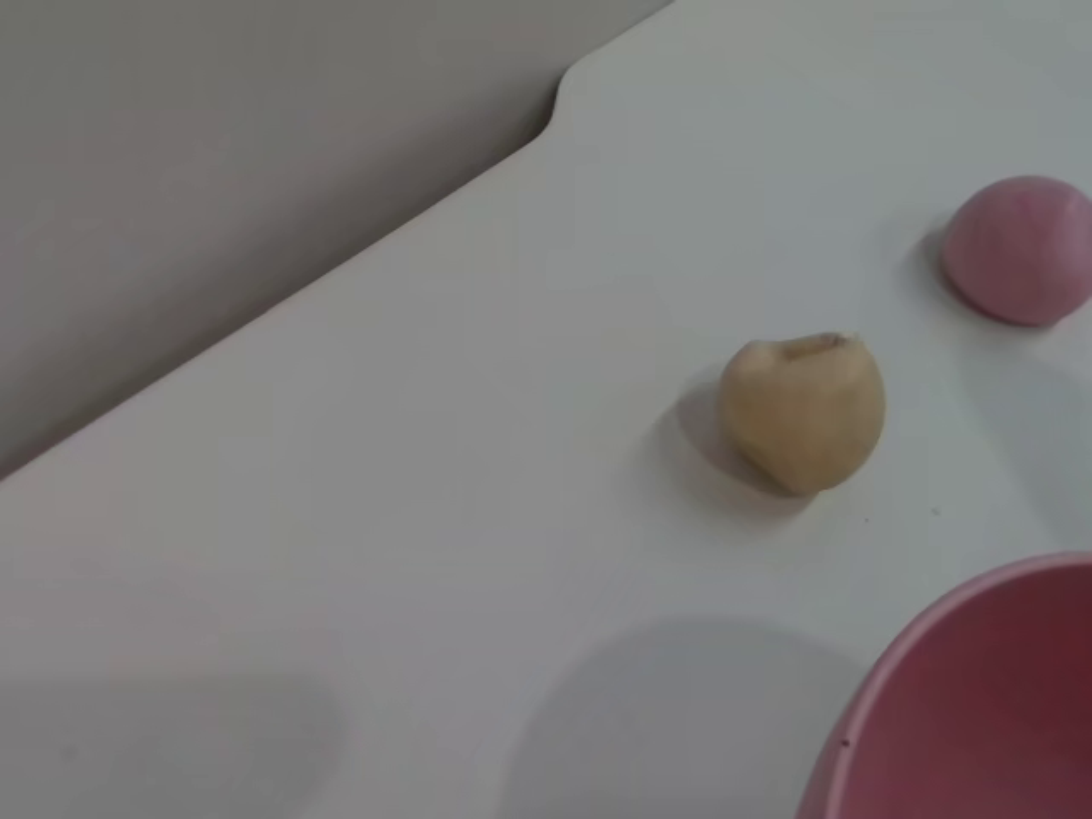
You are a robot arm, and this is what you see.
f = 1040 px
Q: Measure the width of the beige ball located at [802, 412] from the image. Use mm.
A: 56 mm
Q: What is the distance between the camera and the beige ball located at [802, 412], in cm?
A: 34.6 cm
